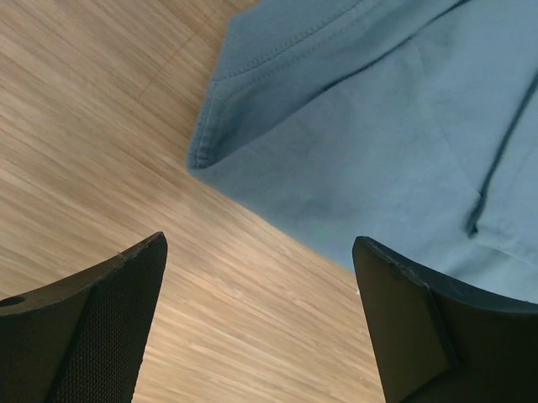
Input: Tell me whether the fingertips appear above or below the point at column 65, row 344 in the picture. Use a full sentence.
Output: The fingertips appear above the point at column 65, row 344 in the picture.
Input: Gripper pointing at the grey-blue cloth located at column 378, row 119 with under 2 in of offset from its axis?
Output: nope
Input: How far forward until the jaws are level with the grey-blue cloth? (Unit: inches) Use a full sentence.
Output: The forward offset of the grey-blue cloth from the gripper's fingertips along the gripper's axis is 2.3 in.
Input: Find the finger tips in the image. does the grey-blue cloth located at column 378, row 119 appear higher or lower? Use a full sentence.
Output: The grey-blue cloth located at column 378, row 119 is higher in the image.
